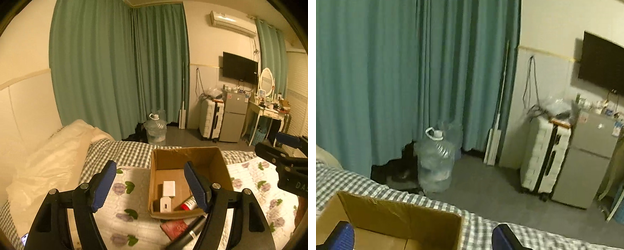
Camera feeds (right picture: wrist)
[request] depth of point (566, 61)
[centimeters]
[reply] 172.4 cm
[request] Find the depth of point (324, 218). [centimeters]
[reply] 25.3 cm
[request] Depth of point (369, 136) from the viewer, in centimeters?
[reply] 143.7 cm
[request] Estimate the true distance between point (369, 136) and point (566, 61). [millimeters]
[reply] 1747 mm
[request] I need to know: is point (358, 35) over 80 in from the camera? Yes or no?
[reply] No
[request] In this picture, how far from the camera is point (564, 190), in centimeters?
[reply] 160.4 cm
